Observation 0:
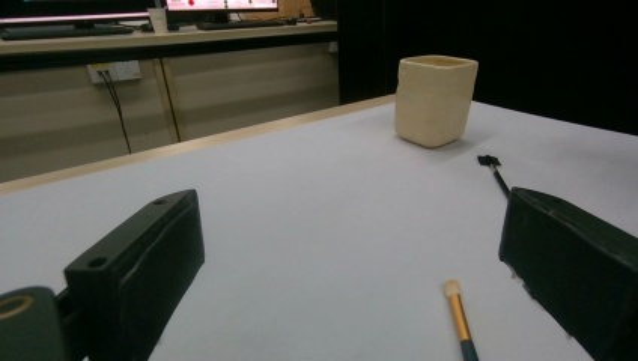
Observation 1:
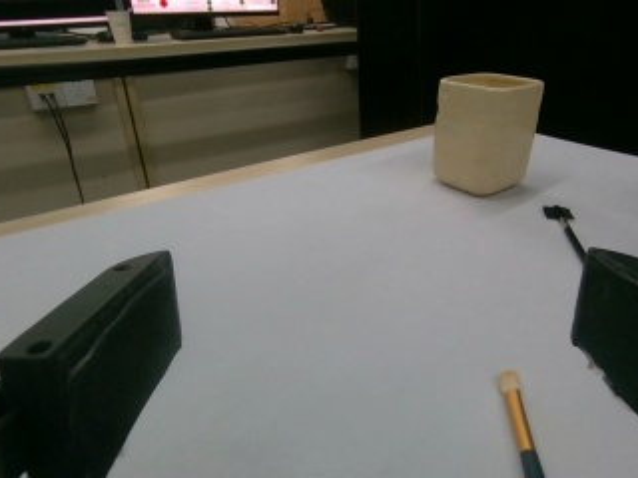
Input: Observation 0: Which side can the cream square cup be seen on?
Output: right
